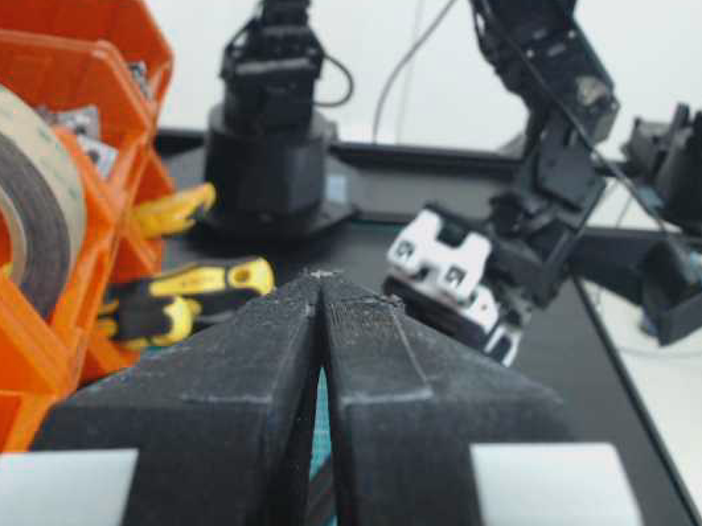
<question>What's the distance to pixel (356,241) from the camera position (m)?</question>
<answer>Maybe 0.821 meters.</answer>
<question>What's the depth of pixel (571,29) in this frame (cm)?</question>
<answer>Looks like 49.3 centimeters.</answer>
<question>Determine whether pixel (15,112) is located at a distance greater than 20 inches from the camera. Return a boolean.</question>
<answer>False</answer>
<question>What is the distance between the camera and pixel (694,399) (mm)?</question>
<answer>Close to 1833 millimeters.</answer>
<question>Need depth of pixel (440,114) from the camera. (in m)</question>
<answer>The camera is 1.591 meters from pixel (440,114).</answer>
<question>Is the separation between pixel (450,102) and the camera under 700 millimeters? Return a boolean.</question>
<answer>False</answer>
